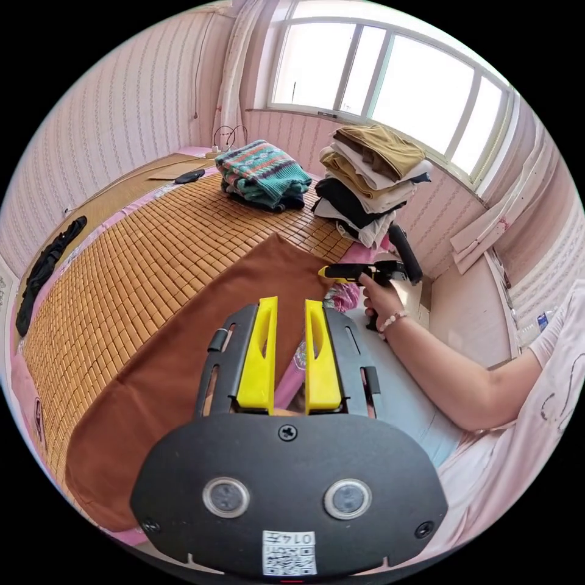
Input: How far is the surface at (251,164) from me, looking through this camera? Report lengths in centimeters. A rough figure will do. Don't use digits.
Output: Forty-eight centimetres.
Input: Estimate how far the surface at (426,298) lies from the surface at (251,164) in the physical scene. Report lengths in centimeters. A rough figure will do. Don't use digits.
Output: One hundred sixty centimetres.
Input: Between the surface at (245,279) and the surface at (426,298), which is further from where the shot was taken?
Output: The surface at (426,298).
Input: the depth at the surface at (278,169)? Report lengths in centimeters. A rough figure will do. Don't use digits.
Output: Fifty-two centimetres.
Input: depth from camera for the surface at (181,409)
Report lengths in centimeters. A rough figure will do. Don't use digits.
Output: Twenty-one centimetres.
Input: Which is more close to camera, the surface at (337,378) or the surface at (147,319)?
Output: The surface at (337,378).
